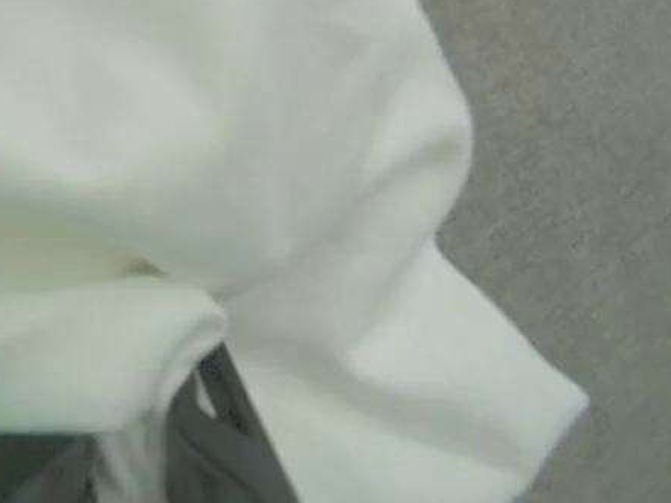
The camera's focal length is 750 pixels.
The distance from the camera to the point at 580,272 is 9 inches.
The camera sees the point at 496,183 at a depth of 9 inches.
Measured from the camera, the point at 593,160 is 10 inches away.
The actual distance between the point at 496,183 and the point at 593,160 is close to 2 inches.
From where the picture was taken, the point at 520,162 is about 9 inches away.
